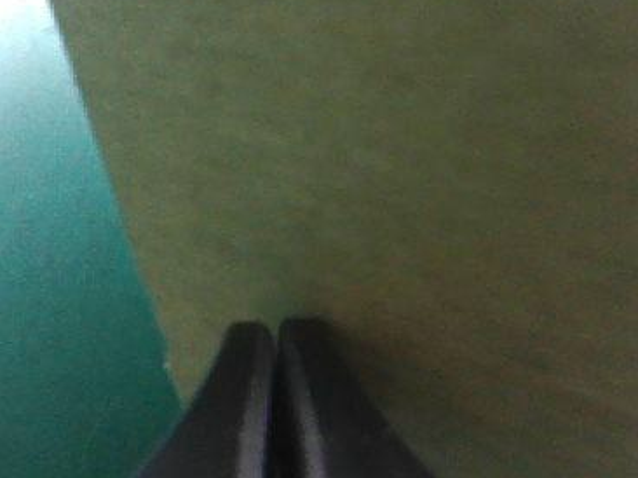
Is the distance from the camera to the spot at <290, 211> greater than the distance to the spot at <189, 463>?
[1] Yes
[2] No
1
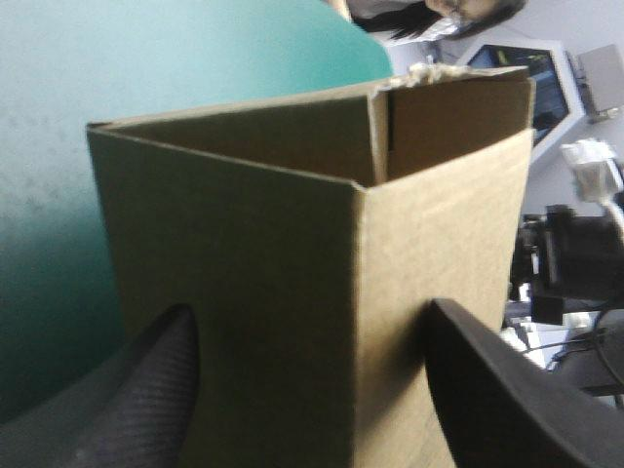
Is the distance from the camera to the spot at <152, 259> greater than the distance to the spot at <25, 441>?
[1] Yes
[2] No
1
